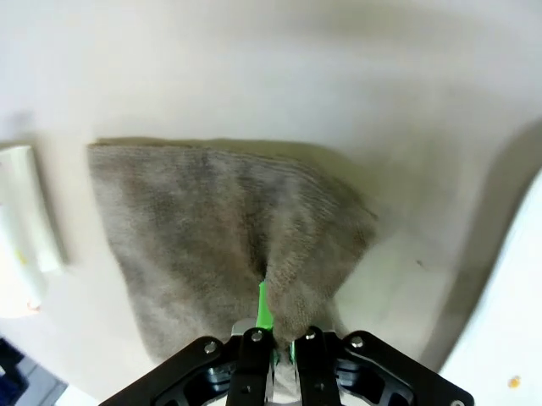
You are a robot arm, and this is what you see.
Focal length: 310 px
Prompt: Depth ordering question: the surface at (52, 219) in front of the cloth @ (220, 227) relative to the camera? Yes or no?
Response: No

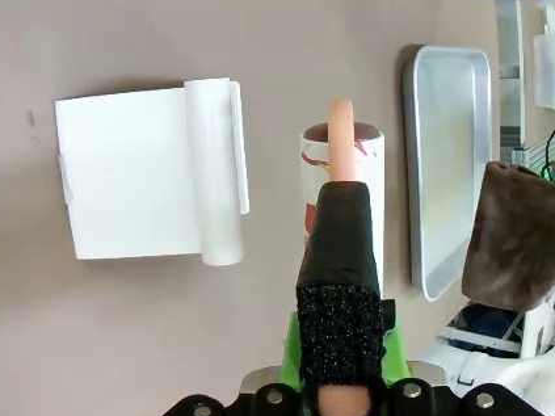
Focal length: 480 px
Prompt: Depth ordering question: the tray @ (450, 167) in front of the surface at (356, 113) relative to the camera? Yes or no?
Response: No

